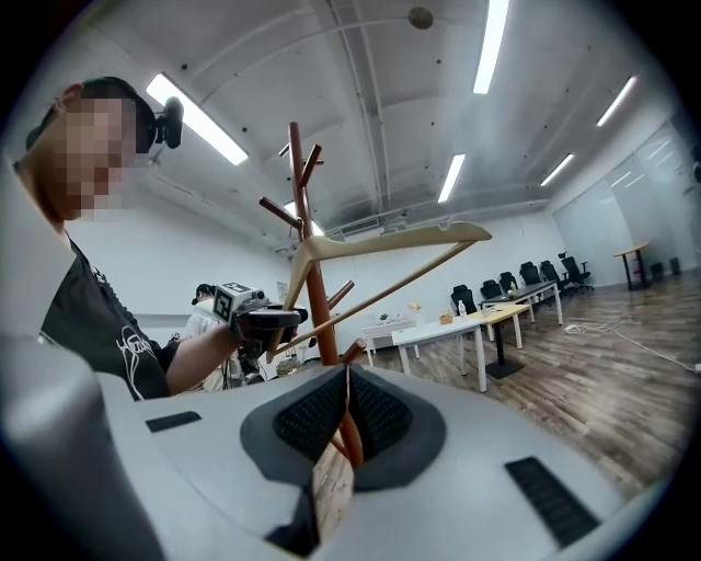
Depth check: is the surface at (340,172) in front of the surface at (408,204) from the camera's point of view?
yes
Need to know if the surface at (371,334) is further from the camera than the surface at (427,222).
no
I'd like the distance from the camera to the surface at (248,241).
I'd estimate 10.0 feet.
Is the surface at (420,196) more than 20 feet from where the picture was taken?
no
How far from the camera would you say the surface at (272,276) is?
Close to 11.9 feet.
